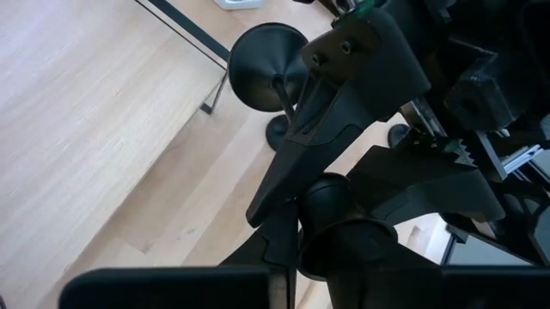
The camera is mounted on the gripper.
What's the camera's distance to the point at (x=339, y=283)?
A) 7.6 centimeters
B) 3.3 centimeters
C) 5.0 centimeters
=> A
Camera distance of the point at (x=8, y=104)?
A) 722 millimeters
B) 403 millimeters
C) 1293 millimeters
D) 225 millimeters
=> D
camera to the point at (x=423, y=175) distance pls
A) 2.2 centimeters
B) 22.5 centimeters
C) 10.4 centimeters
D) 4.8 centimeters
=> C
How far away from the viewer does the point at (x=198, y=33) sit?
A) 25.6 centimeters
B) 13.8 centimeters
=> A
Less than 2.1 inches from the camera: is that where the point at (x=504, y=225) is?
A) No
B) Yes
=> A
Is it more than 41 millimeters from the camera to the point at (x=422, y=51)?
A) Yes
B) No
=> A
